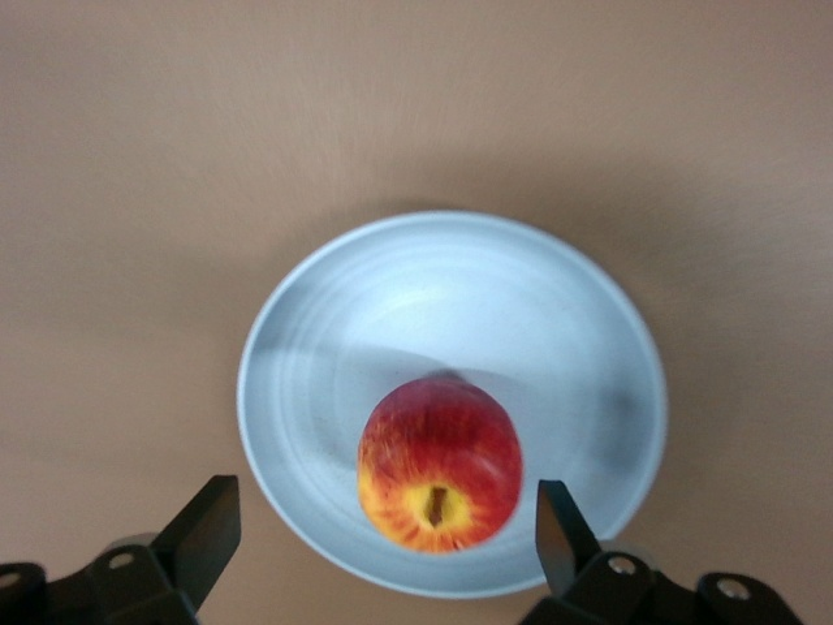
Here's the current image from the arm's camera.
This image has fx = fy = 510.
Grasp planning: width of the plate (centimetres)? 19.7 cm
Find the true width of the apple. Answer in centimetres. 6.8 cm
i need the depth for the apple
Answer in centimetres. 19.6 cm
depth of the plate
Answer in centimetres. 23.2 cm
